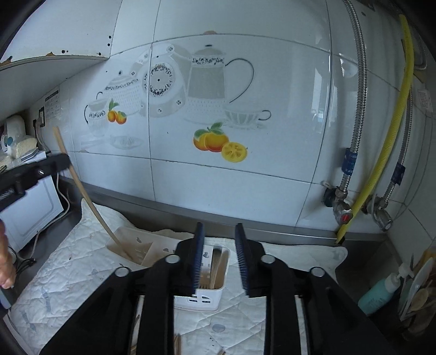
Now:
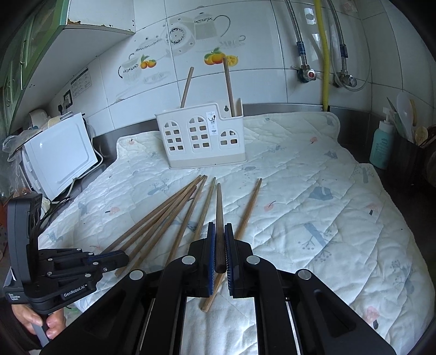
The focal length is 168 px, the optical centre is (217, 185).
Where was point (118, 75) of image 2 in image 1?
[84, 117]
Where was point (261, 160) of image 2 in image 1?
[234, 315]
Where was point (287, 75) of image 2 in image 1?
[310, 192]
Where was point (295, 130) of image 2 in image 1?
[291, 262]
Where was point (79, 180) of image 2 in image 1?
[43, 232]
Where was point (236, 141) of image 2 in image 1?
[208, 301]
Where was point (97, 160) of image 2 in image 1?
[63, 209]
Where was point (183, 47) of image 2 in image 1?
[165, 106]
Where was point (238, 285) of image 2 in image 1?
on the gripper
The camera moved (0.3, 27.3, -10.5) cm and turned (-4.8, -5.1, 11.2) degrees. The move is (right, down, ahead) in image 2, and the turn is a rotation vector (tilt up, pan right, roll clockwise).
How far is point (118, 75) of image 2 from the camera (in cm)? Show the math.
Same point in image 1: (84, 117)
Lens distortion: too large to triangulate
Depth by eye ≈ 44.9 cm
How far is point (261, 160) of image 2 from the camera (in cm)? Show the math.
Same point in image 1: (234, 315)
Lens distortion: too large to triangulate
Depth by eye ≈ 37.3 cm
